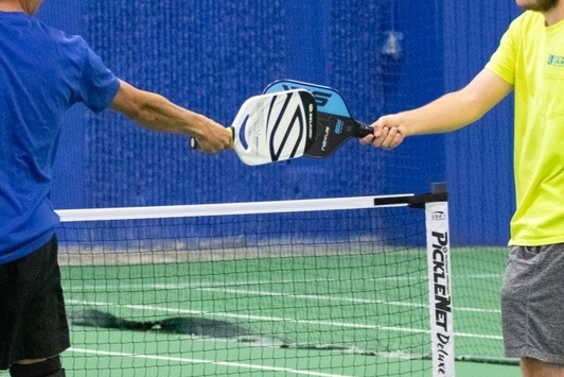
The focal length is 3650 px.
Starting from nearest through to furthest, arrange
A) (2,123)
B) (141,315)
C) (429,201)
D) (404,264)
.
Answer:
(2,123) < (429,201) < (141,315) < (404,264)

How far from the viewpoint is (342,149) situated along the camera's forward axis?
35.5m

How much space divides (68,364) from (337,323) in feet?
12.3

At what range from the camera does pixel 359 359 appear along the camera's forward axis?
2114cm

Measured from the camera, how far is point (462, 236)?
114 ft

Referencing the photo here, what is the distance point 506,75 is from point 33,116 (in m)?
1.99

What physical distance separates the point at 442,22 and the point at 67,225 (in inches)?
237

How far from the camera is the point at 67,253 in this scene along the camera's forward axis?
102ft

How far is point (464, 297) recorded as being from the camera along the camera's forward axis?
27.6m

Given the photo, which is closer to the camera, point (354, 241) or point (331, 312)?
point (331, 312)

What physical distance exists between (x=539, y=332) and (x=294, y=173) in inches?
949

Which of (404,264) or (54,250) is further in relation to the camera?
(404,264)

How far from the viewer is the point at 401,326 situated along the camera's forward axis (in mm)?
24280

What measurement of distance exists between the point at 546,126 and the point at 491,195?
23643mm

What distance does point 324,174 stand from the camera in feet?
115

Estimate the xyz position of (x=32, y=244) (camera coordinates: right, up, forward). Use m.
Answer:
(-0.69, -0.16, 10.13)

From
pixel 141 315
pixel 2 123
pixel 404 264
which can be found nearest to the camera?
pixel 2 123

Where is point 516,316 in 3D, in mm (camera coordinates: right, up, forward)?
(709, -387, 11052)

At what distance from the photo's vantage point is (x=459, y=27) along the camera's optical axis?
35294 mm

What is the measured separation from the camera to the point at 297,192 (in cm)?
3499

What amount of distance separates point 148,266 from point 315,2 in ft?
16.4

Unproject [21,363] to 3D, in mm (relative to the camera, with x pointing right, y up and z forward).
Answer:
(-737, -496, 10332)

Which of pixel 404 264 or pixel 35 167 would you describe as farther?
pixel 404 264
